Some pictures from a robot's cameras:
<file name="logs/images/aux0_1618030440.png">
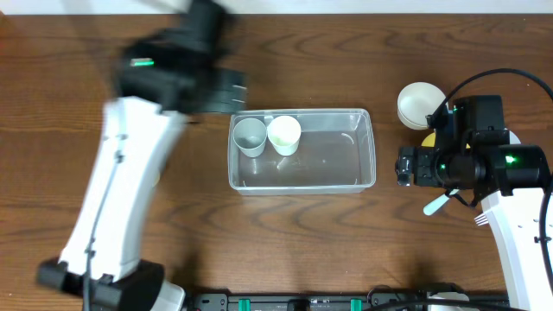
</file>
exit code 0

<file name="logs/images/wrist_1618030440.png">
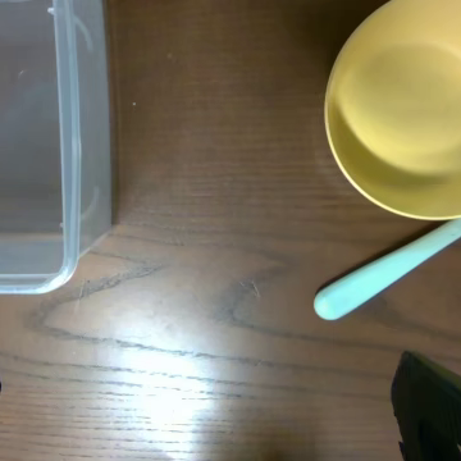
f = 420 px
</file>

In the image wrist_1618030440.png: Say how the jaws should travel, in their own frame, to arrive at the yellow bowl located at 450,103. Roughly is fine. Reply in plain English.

6 inches to the right, 1 inch up and 7 inches forward.

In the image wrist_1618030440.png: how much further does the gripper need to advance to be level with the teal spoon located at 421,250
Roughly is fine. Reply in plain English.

I'd say 6 inches.

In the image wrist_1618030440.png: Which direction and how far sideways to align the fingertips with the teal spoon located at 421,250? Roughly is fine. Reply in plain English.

That's 6 inches to the right.

